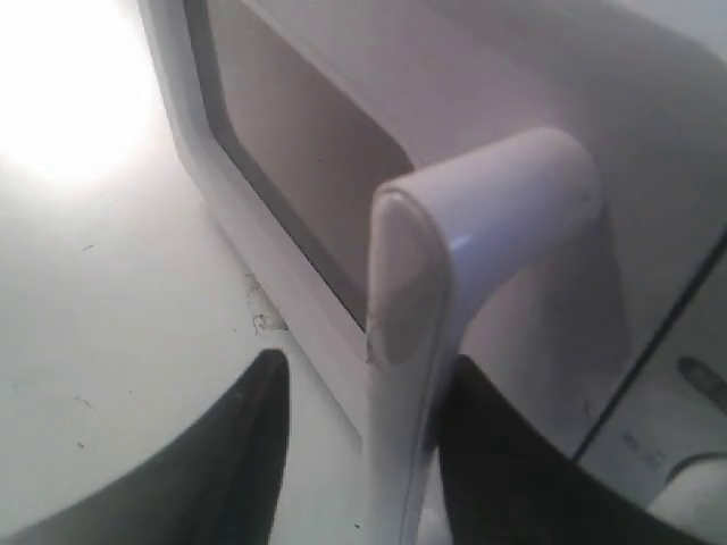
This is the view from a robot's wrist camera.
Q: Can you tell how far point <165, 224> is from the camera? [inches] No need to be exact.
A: 15 inches
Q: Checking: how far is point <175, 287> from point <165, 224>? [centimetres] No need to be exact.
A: 6 centimetres
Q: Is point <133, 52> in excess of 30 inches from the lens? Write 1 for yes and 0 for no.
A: 0
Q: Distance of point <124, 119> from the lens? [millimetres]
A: 470 millimetres
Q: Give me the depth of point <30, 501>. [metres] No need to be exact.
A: 0.07 metres
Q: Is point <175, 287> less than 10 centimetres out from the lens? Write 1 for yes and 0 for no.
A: 0
